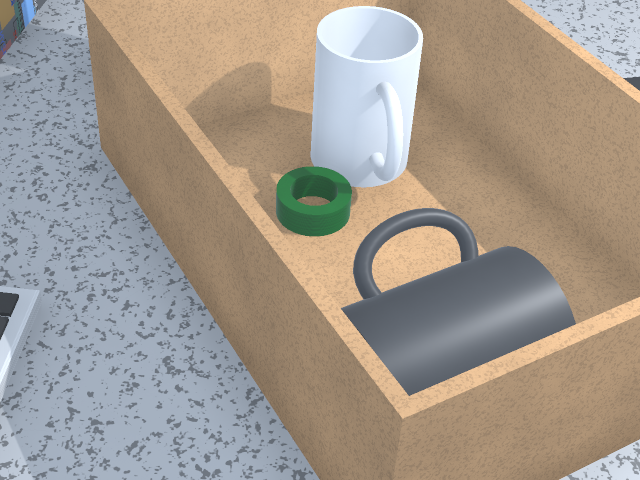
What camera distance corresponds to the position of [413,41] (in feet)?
2.349

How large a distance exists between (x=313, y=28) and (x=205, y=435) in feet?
1.104

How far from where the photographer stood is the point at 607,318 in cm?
49.8

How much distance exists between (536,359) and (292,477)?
0.528 feet

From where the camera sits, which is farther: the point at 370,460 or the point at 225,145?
the point at 225,145

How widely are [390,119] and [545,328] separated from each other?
0.185 meters

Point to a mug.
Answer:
(365, 93)

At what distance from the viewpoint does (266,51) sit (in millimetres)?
778

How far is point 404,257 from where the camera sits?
693 mm

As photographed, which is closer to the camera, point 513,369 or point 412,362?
point 513,369

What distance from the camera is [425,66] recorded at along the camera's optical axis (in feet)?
2.709

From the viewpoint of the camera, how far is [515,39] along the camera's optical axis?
715 millimetres

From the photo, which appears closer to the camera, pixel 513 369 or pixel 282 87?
pixel 513 369

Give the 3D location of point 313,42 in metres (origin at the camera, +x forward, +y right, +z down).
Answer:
(0.795, -0.005, -0.147)

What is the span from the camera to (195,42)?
741mm

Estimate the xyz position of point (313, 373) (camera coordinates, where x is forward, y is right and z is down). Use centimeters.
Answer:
(52.6, -0.3, 6.6)

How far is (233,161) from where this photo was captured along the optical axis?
0.758 m

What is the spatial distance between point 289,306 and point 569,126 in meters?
0.265
